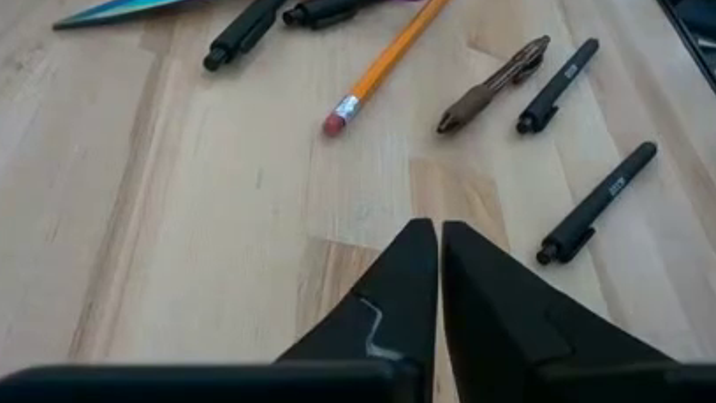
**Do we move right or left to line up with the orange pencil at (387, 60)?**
left

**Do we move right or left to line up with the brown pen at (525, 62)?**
right

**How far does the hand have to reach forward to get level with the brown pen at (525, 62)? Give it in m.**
approximately 0.216 m

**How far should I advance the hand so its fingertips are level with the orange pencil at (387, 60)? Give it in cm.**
approximately 16.3 cm

